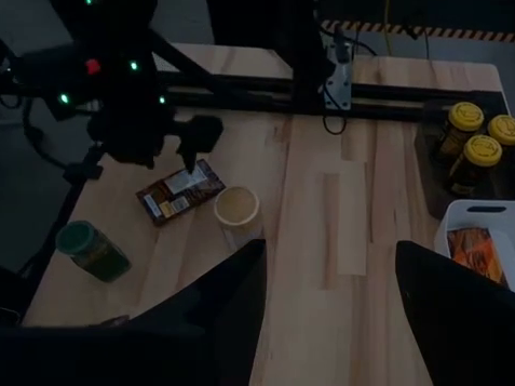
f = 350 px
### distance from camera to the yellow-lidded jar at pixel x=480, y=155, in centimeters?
50.7 cm.

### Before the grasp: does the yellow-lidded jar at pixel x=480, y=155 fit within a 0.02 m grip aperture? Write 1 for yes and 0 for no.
0

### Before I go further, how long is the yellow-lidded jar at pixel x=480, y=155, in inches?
4.1 in.

